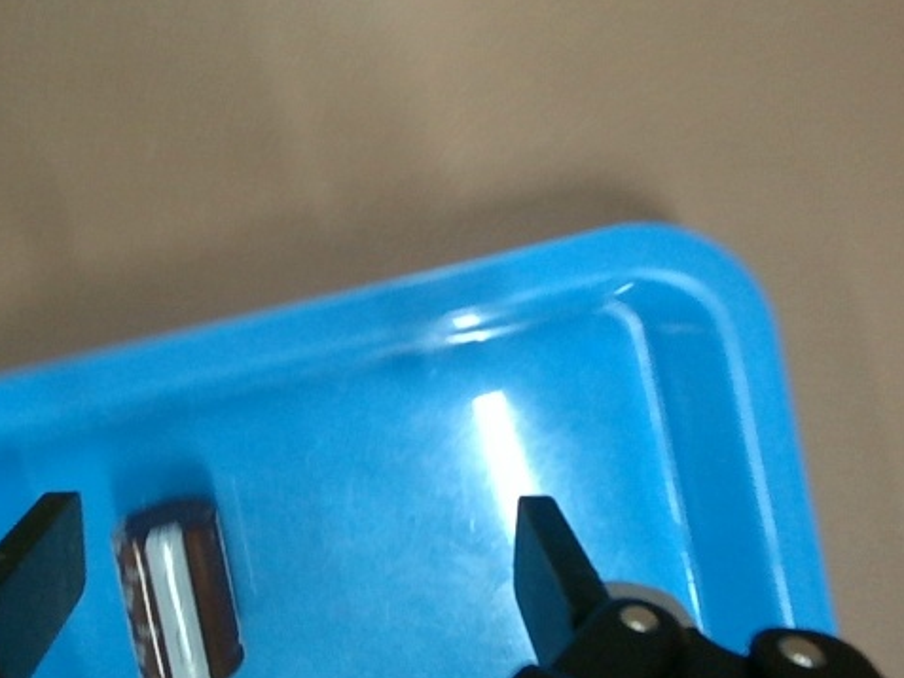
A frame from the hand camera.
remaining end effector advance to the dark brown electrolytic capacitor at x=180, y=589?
1.5 in.
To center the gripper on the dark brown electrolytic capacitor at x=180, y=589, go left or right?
Easy: left.
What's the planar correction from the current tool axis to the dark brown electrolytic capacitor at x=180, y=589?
Go 1.4 in left and 1.4 in down.
